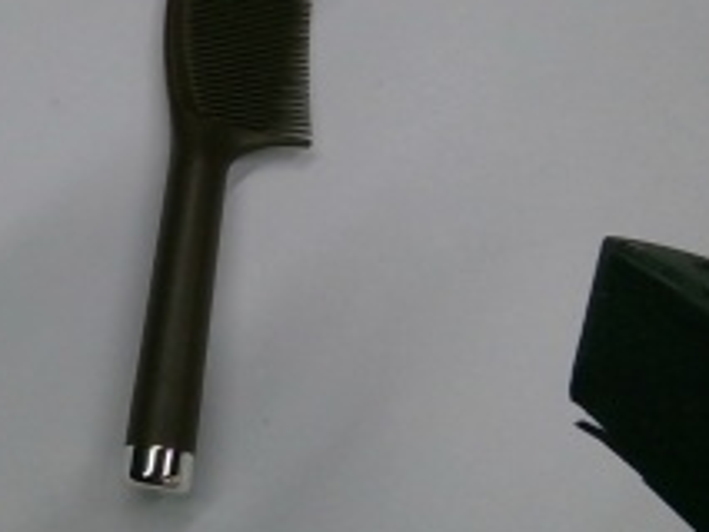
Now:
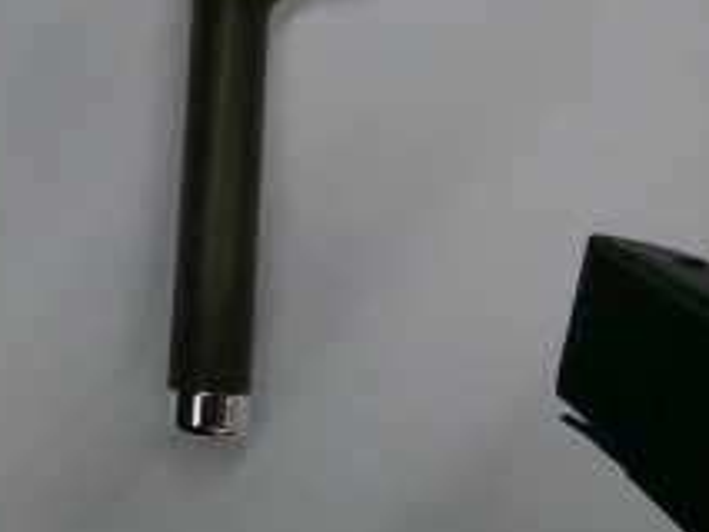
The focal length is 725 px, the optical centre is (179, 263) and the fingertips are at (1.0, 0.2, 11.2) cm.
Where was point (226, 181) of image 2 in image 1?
[186, 281]
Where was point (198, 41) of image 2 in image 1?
[171, 181]
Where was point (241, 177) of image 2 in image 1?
[198, 280]
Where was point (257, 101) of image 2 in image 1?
[214, 226]
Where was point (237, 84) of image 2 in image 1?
[199, 212]
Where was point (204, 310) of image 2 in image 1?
[161, 377]
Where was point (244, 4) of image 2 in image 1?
[209, 156]
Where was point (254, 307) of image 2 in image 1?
[205, 383]
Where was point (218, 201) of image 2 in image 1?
[178, 294]
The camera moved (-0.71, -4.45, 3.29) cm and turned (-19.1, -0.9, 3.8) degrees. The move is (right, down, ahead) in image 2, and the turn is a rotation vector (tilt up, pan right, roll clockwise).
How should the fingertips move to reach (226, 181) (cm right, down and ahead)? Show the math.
Same point in image 1: (186, 281)
Lens distortion: small
Corrected for the turn = (186, 281) rotated by (19.1, 0.9, -3.8) degrees = (191, 31)
Disparity in y = 31 - 181 = -150 px
Pixels from centre = 31 - 263 = -232 px
Depth = (focal length * move down - pixels from centre * move ahead) / disparity = (725 * (-4.45) - (-232) * 3.29) / (-150) = (-3226.25 - (-763.28)) / (-150) = -2462.97 / (-150) = 16.4 cm
Right of the camera = (x - centre x) * depth / focal length = (226 - 179) * 16.4 / 725 = 1.1 cm
Down from the camera = (y - centre y) * depth / focal length = (181 - 263) * 16.4 / 725 = -1.9 cm
From the fingertips = (right, down, depth) - fingertips = (1.1, -1.9, 16.4) - (1.0, 0.2, 11.2) = (0.1, -2.1, 5.2) cm
Between the fingers? no
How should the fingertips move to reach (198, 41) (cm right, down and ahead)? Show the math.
Same point in image 1: (171, 181)
Lens distortion: small
Corrected for the turn = (171, 181) rotated by (19.1, 0.9, -3.8) degrees = (168, -83)
Disparity in y = -83 - 41 = -124 px
Pixels from centre = -83 - 263 = -346 px
Depth = (focal length * move down - pixels from centre * move ahead) / disparity = (725 * (-4.45) - (-346) * 3.29) / (-124) = (-3226.25 - (-1138.34)) / (-124) = -2087.91 / (-124) = 16.8 cm
Right of the camera = (x - centre x) * depth / focal length = (198 - 179) * 16.8 / 725 = 0.4 cm
Down from the camera = (y - centre y) * depth / focal length = (41 - 263) * 16.8 / 725 = -5.1 cm
From the fingertips = (right, down, depth) - fingertips = (0.4, -5.1, 16.8) - (1.0, 0.2, 11.2) = (-0.6, -5.3, 5.6) cm
Between the fingers? no
